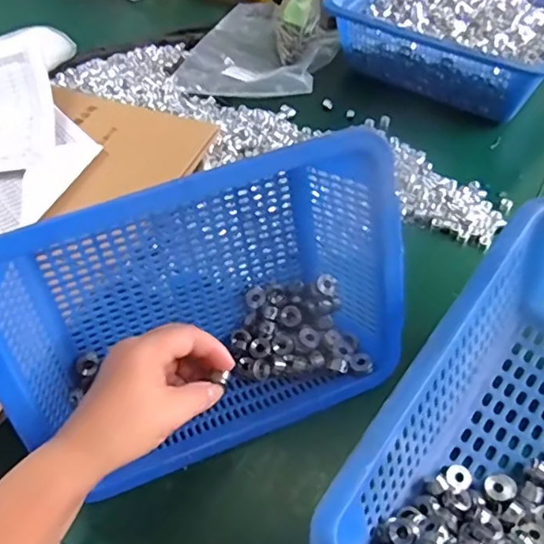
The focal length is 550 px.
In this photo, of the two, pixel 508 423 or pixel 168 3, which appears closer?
pixel 508 423

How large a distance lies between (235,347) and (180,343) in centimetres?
13.2

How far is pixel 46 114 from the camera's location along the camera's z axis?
2.110 ft

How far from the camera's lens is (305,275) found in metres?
0.517

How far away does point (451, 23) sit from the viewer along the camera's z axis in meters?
0.778

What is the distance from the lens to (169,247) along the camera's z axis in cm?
47.2

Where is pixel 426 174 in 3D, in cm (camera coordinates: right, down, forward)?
(18.2, -11.2, 67.5)

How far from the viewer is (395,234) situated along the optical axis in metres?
0.434

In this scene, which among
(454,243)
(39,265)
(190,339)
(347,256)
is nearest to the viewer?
(190,339)

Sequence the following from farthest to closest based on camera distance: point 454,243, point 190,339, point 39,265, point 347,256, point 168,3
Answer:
point 168,3 > point 454,243 > point 347,256 > point 39,265 > point 190,339

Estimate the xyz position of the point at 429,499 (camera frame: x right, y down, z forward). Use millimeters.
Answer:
(122, 175, 414)

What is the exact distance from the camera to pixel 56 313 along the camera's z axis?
45.5 cm

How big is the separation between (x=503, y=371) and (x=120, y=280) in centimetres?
34.4

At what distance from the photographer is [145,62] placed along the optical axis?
2.696ft

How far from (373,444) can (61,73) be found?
0.708 metres

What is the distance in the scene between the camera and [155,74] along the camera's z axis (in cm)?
79.6

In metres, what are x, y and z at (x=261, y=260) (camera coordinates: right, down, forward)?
(-0.010, -0.010, 0.507)

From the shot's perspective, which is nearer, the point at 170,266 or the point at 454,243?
the point at 170,266

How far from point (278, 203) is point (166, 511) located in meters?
0.273

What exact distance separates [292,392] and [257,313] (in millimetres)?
81

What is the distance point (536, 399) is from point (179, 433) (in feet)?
1.018

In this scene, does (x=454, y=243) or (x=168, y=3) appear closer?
(x=454, y=243)

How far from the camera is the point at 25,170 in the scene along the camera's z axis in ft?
1.898
